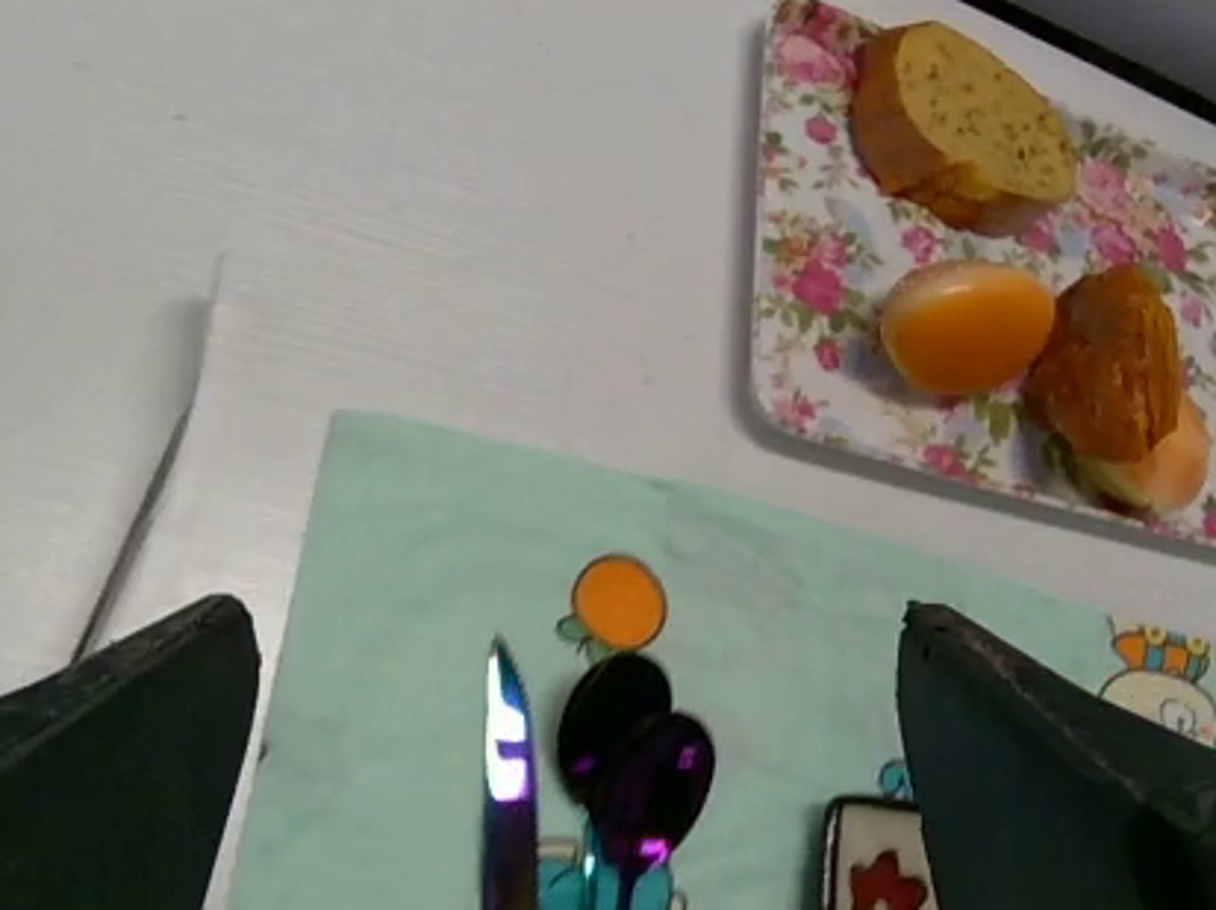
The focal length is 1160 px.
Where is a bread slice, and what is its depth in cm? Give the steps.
Pixel: (952, 133)
Endpoints: (860, 80), (1074, 192)
Span in pixels = √((1074 − 860)² + (192 − 80)²) = 242 px
Real span ≈ 11.4 cm
Distance from the camera = focal length × real span ÷ span in pixels = 1160 × 11.4 ÷ 242 = 54.6 cm
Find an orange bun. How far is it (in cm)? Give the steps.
Pixel: (967, 325)
Endpoints: (967, 263), (967, 393)
Span in pixels = 393 − 263 = 130 px
Real span ≈ 5.2 cm
Distance from the camera = focal length × real span ÷ span in pixels = 1160 × 5.2 ÷ 130 = 46.4 cm
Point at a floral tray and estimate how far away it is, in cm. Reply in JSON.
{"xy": [834, 242], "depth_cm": 49.4}
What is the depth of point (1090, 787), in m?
0.087
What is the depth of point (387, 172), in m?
0.419
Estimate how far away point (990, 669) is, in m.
0.115
